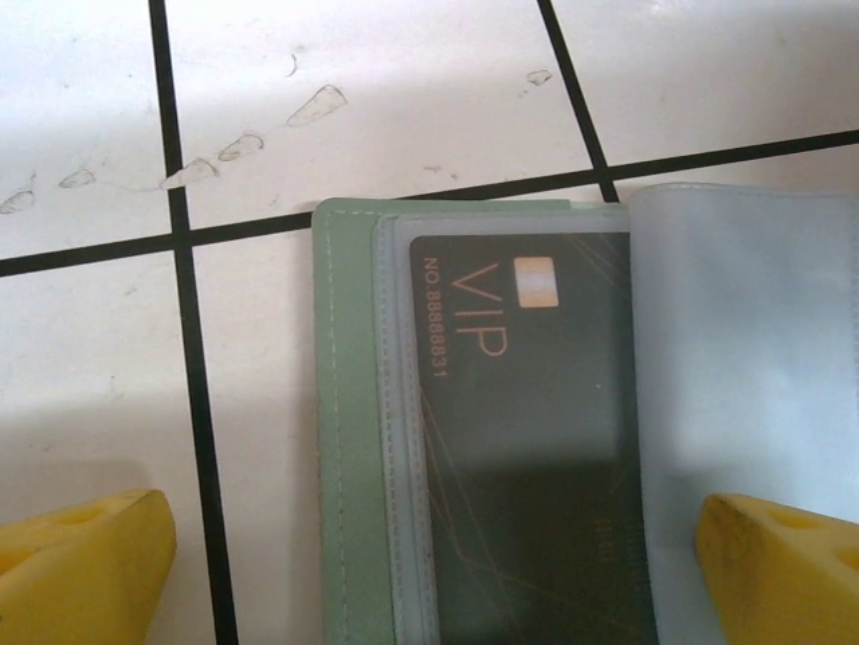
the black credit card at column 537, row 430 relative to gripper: right 0.8 inches, up 0.3 inches and forward 0.6 inches
